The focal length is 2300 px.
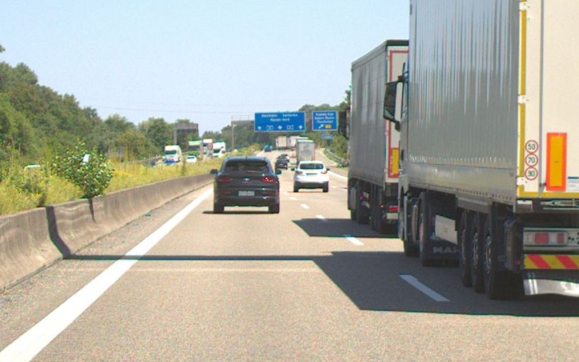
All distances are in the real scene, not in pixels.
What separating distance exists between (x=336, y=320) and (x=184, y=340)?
9.07 feet

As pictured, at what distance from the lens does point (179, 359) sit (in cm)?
1753

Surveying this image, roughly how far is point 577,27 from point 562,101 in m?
0.70

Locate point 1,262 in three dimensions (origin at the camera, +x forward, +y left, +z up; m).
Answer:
(26.21, 3.29, -0.93)

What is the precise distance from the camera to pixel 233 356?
1798 cm

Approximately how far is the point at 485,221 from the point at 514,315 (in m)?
5.60

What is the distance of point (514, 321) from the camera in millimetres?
21709

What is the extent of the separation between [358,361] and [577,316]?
5736 millimetres

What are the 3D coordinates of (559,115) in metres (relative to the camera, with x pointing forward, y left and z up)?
(21.59, -2.52, 0.61)

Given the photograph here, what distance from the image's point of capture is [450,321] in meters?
21.7

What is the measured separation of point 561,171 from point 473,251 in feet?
35.3

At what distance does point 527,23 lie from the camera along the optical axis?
2373cm

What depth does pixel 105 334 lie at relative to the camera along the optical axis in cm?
2015

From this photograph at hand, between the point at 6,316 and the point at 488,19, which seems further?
the point at 488,19

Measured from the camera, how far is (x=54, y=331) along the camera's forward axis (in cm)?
2013

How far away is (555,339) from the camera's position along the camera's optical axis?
784 inches

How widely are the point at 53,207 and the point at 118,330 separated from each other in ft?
44.2

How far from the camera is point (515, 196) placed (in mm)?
24665

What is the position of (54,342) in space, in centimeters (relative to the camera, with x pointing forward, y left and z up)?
(1909, 195, -133)
